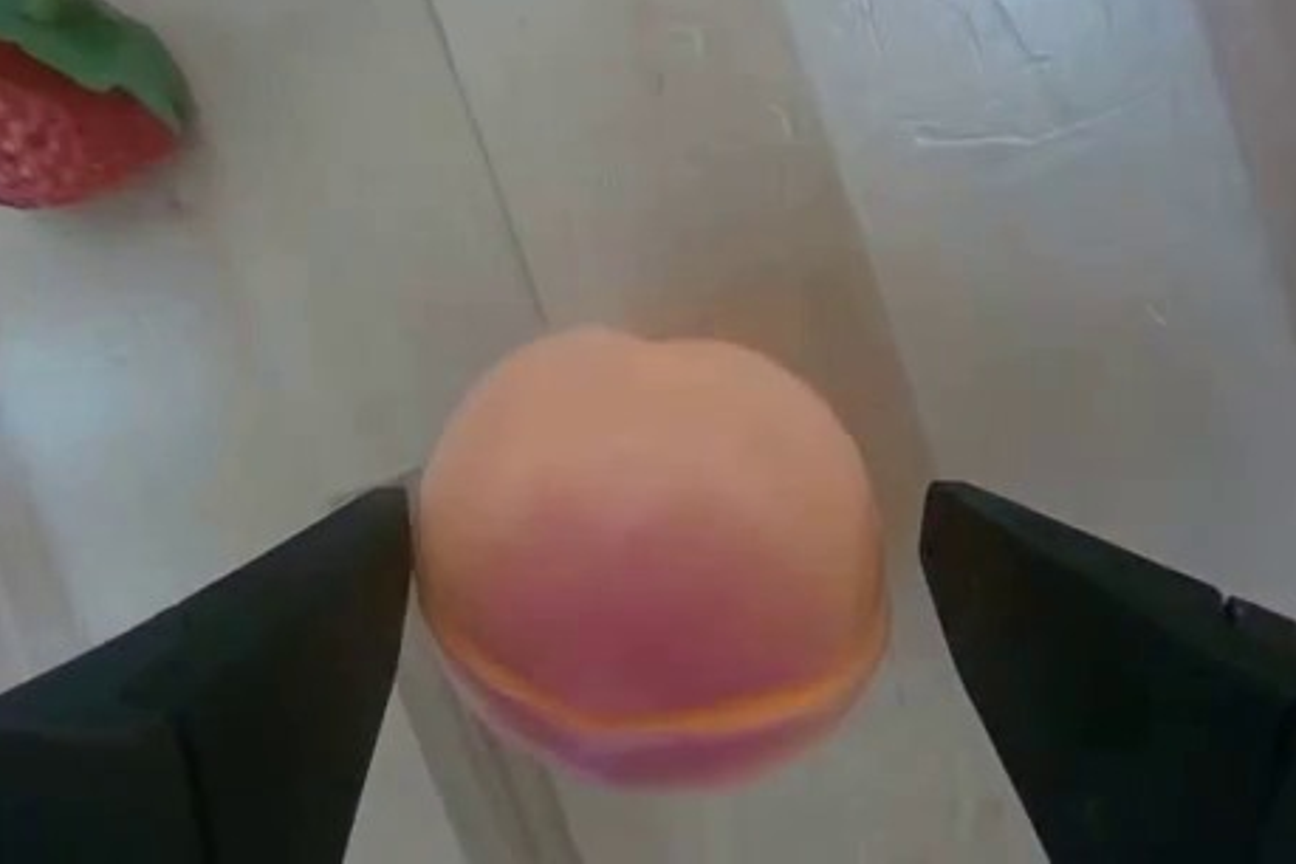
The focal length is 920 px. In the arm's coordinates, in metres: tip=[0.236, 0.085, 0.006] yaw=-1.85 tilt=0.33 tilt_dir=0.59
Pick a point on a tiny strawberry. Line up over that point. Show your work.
Tiny strawberry: at (32, 88)
Spot straight below the gripper: (673, 517)
Offset right in the picture ≈ -0.079 m
Offset up in the picture ≈ 0.051 m
Picture right, in the arm's axes = (cos(yaw), sin(yaw)) = (cos(-1.85), sin(-1.85)) = (-0.276, -0.961)
Picture up, in the arm's axes = (-sin(yaw), cos(yaw)) = (0.961, -0.276)
Move = offset right × picture right + offset up × picture up = -0.079 × (-0.276, -0.961) + 0.051 × (0.961, -0.276) = (0.071, 0.062) m
Goal = tip + move = (0.236, 0.085) + (0.071, 0.062) = (0.307, 0.147) m
Length of the move = √(0.071² + 0.062²) = 0.094 m
Lined up before moving (within 0.02 m)? 0.094 ≥ 0.02, so no
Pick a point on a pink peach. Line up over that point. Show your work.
Pink peach: at (648, 552)
Spot straight below the gripper: (673, 517)
Offset right in the picture ≈ 0.001 m
Offset up in the picture ≈ 0.003 m
Picture right, in the arm's axes = (cos(yaw), sin(yaw)) = (cos(-1.85), sin(-1.85)) = (-0.276, -0.961)
Picture up, in the arm's axes = (-sin(yaw), cos(yaw)) = (0.961, -0.276)
Move = offset right × picture right + offset up × picture up = 0.001 × (-0.276, -0.961) + 0.003 × (0.961, -0.276) = (0.003, -0.002) m
Goal = tip + move = (0.236, 0.085) + (0.003, -0.002) = (0.239, 0.083) m
Length of the move = √(0.003² + (-0.002)²) = 0.004 m
Lined up before moving (within 0.02 m)? 0.004 < 0.02, so yes
